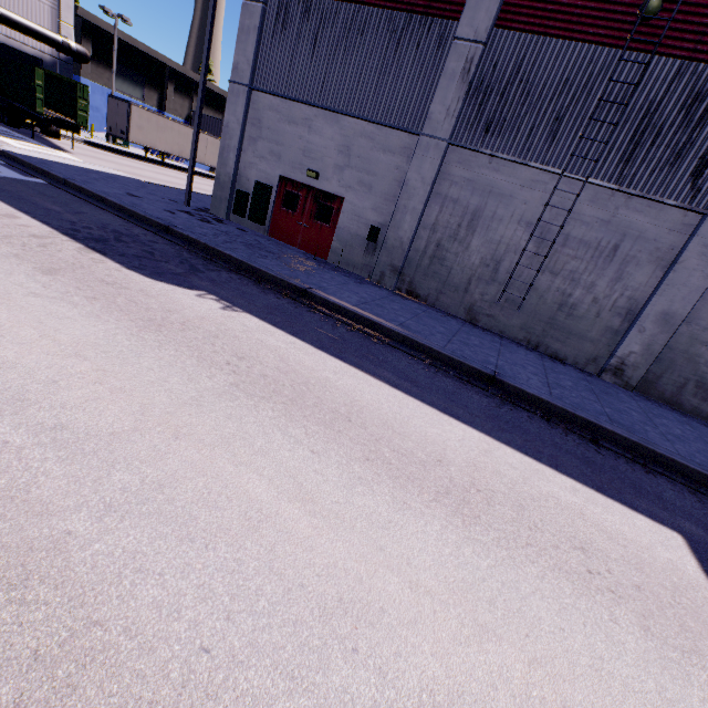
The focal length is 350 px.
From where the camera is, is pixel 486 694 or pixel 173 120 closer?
pixel 486 694

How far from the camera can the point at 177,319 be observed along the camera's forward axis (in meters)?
5.89

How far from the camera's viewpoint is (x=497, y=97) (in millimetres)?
10383

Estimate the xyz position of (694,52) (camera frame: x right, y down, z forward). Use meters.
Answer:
(8.24, -7.30, 8.57)

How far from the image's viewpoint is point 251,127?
1383 cm

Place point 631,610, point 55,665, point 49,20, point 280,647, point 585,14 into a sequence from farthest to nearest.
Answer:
point 49,20 > point 585,14 > point 631,610 > point 280,647 > point 55,665

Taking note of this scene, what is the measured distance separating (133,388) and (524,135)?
11.9 meters

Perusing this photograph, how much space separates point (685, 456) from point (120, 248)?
42.1 feet

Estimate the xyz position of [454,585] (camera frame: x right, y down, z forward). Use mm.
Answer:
(862, 1995, 3047)

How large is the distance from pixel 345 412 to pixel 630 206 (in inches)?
404

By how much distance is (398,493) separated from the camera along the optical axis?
3844 mm

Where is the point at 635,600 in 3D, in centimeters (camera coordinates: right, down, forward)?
(283, 248, 356)

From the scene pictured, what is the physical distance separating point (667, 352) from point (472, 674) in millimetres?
11407

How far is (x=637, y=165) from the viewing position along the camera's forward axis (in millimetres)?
9461

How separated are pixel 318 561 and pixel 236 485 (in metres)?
1.01

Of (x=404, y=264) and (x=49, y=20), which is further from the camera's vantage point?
(x=49, y=20)

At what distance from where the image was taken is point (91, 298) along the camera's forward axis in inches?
220

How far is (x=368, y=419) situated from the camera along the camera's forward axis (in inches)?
197

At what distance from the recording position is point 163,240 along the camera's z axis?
995 cm

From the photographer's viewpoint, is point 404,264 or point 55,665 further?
point 404,264

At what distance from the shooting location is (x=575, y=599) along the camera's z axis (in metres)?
3.34

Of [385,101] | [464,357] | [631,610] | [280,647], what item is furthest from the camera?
[385,101]

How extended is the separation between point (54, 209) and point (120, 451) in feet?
31.5
